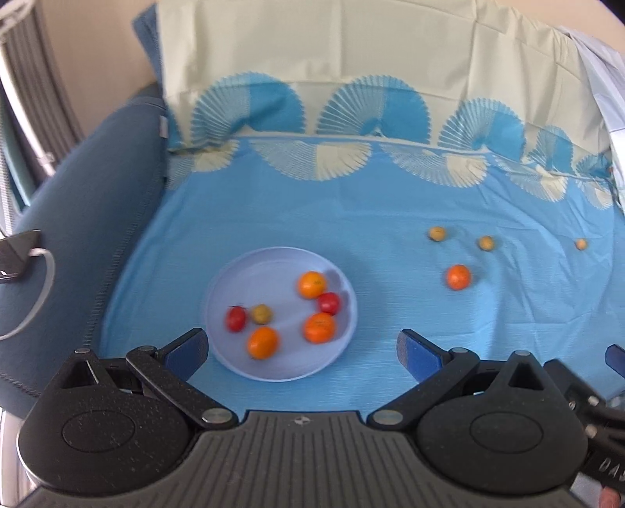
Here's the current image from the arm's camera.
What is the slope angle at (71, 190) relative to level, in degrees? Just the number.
26

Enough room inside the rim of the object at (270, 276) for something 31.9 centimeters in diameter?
No

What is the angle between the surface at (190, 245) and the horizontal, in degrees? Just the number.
0

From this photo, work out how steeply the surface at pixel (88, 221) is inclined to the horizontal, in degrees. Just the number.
63

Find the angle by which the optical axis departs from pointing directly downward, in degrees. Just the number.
37

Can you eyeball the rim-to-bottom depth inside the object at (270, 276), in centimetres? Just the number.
1.9

